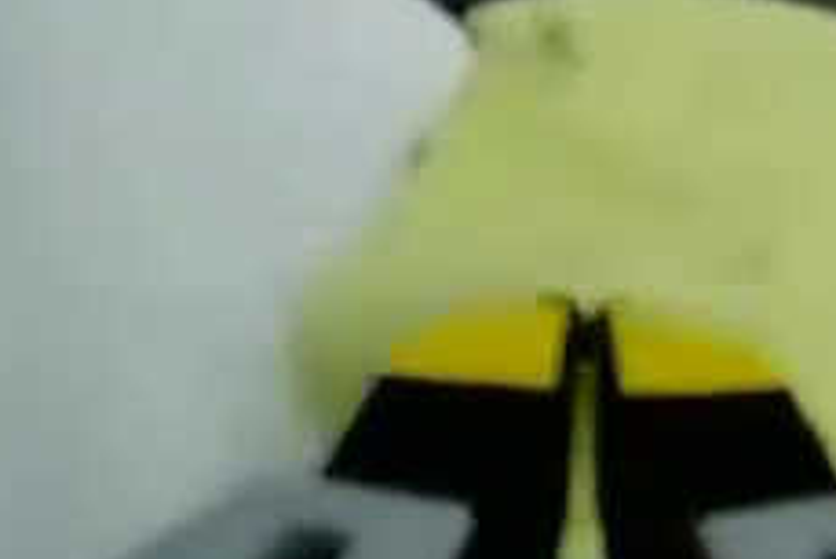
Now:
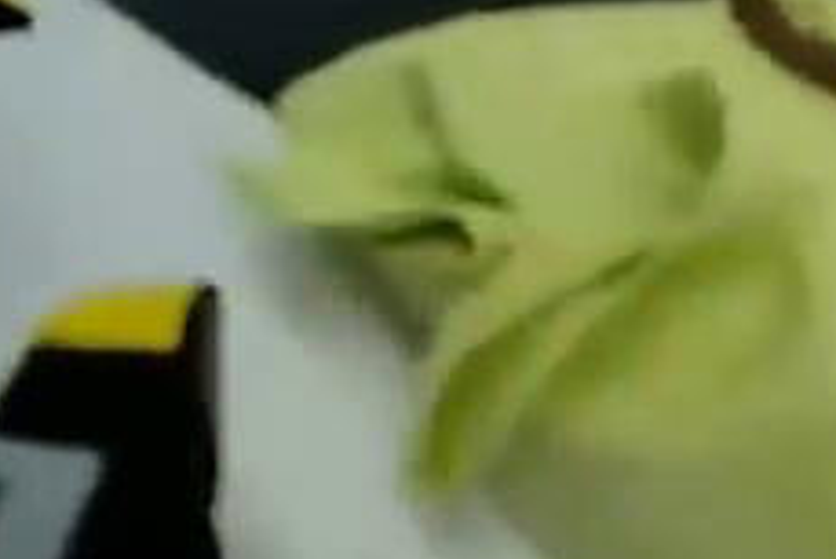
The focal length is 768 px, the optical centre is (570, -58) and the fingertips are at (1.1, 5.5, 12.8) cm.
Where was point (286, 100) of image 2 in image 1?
[479, 18]
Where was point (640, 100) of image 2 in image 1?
[789, 92]
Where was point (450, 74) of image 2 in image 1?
[635, 28]
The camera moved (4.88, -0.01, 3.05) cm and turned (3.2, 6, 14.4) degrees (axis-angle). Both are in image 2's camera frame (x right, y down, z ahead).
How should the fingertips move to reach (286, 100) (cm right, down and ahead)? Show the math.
In image 1: (479, 18)
Lens distortion: too large to triangulate
Depth by eye ≈ 28.1 cm
Right of the camera ≈ -11.1 cm
Down from the camera ≈ 6.2 cm
From the fingertips = (right, down, depth) − fingertips = (-11.1, 6.2, 28.1) − (1.1, 5.5, 12.8) = (-12.2, 0.7, 15.3) cm
Would the fingertips close on that exact spot? no
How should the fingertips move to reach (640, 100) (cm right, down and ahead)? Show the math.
In image 1: (789, 92)
Lens distortion: too large to triangulate
Depth by eye ≈ 26.1 cm
Right of the camera = (x − centre x) × depth ÷ focal length = (640 − 570) × 26.1 ÷ 768 = 2.4 cm
Down from the camera = (y − centre y) × depth ÷ focal length = (100 − (-58)) × 26.1 ÷ 768 = 5.4 cm
From the fingertips = (right, down, depth) − fingertips = (2.4, 5.4, 26.1) − (1.1, 5.5, 12.8) = (1.3, -0.1, 13.3) cm
Would the fingertips close on that exact spot? no
